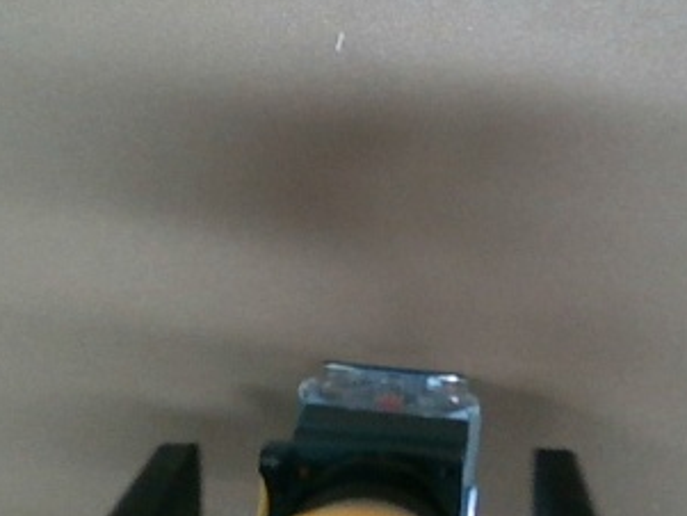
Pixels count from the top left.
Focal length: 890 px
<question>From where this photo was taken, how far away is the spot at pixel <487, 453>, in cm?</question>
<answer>About 20 centimetres from the camera.</answer>
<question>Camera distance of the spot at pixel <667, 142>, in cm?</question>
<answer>18 centimetres from the camera.</answer>
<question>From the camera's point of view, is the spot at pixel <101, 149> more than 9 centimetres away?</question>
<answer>yes</answer>
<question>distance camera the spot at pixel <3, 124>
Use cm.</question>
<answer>Depth: 19 centimetres.</answer>
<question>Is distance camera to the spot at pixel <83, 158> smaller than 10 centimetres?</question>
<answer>no</answer>
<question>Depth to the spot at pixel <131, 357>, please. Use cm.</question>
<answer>Depth: 20 centimetres.</answer>
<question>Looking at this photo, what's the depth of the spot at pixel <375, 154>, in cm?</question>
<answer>Looks like 19 centimetres.</answer>
